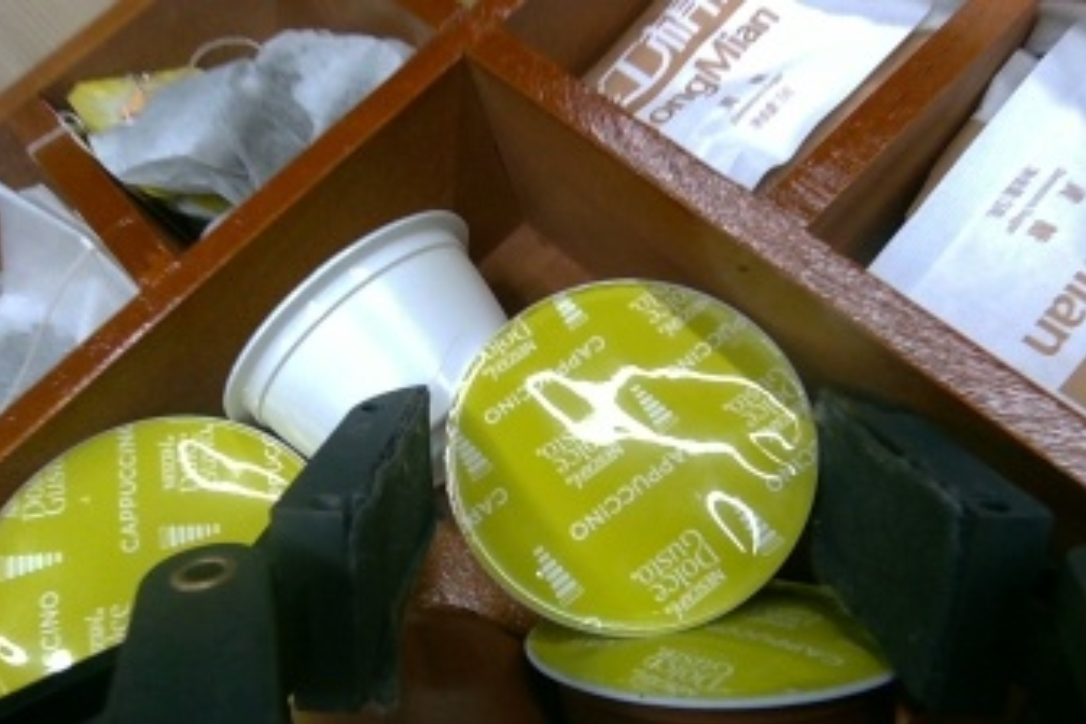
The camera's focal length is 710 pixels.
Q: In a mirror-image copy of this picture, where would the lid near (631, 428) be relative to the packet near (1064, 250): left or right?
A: right
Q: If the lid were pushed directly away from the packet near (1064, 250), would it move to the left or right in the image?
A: left
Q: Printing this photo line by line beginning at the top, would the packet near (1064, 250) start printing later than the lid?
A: no
